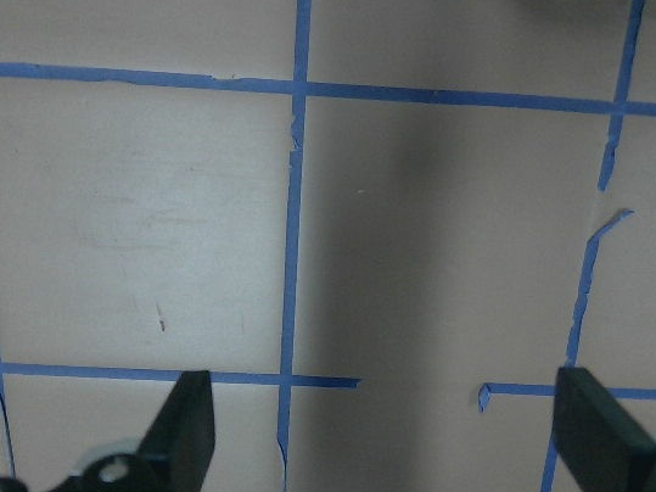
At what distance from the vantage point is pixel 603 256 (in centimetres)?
45.1

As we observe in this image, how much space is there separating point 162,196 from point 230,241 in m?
0.06

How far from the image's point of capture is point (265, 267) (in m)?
0.45

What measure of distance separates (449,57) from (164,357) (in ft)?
1.06

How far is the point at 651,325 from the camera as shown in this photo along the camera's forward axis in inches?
18.39

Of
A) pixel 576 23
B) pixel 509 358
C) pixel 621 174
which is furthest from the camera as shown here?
pixel 509 358

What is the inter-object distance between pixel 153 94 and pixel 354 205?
0.551ft

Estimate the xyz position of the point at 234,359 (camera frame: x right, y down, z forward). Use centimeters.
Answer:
(-7.8, 9.4, 47.4)

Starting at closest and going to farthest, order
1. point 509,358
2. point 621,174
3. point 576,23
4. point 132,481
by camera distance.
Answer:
point 132,481, point 576,23, point 621,174, point 509,358

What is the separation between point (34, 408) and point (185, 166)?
0.819ft

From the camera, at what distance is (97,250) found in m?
0.45

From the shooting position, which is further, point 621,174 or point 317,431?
point 317,431

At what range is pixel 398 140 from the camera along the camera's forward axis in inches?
16.79

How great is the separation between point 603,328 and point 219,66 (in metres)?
0.37

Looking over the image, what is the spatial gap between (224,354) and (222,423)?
0.212 feet

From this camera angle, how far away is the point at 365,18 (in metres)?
0.40

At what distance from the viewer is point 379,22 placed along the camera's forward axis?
404 mm

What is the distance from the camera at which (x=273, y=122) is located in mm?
421

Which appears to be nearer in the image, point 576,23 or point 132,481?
point 132,481

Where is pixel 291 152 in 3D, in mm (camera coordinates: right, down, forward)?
(-27, -70, 428)

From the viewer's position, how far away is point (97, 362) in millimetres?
474

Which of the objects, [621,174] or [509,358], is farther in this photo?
[509,358]

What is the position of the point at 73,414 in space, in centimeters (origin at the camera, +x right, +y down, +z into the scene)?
(-21.6, 14.3, 48.8)
